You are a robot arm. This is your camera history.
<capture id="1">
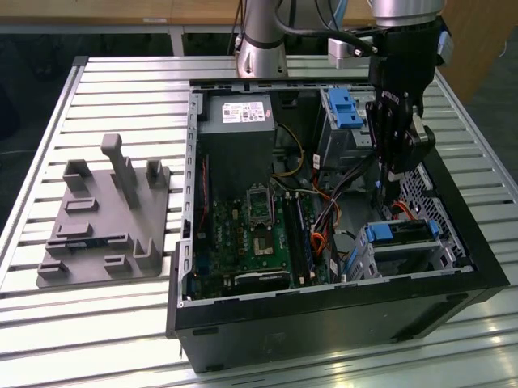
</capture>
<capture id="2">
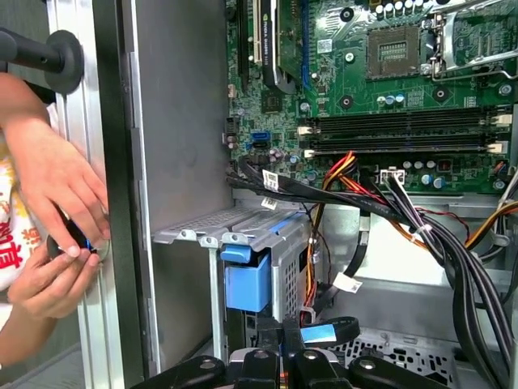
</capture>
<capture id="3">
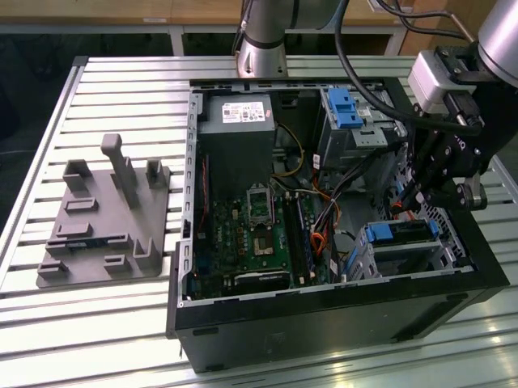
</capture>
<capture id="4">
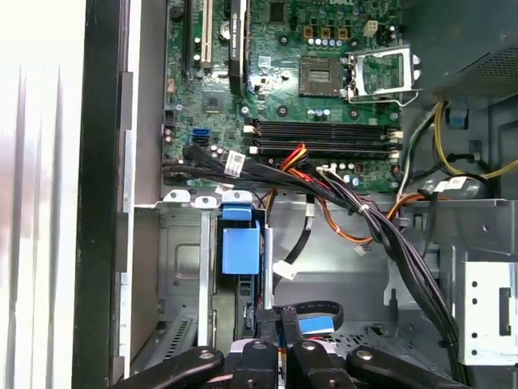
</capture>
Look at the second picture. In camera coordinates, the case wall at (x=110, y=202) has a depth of 0.20 m.
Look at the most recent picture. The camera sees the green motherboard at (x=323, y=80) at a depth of 0.33 m.
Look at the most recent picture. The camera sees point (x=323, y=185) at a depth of 0.28 m.
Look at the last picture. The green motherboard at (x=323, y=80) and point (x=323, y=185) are 0.12 m apart.
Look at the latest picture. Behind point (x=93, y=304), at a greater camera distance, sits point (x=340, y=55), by 0.17 m.
